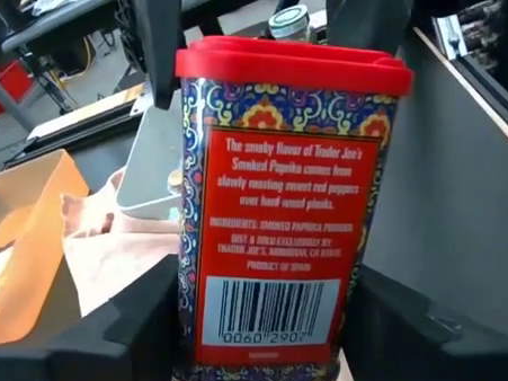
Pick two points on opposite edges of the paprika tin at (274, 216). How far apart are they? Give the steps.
Real size ~ 3.8 cm
Edge pixels: (181, 216), (370, 217)
Size in pixels = sqrt((370 - 181)**2 + (217 - 216)**2) = 189 px
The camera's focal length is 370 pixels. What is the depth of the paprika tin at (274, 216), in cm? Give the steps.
Depth = focal length * real size / size in pixels = 370 * 3.8 / 189 = 7.4 cm
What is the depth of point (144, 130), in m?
0.42
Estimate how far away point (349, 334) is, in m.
0.08
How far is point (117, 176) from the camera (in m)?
0.41
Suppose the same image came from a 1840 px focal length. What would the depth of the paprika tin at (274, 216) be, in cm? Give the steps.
Depth = focal length * real size / size in pixels = 1840 * 3.8 / 189 = 37.0 cm
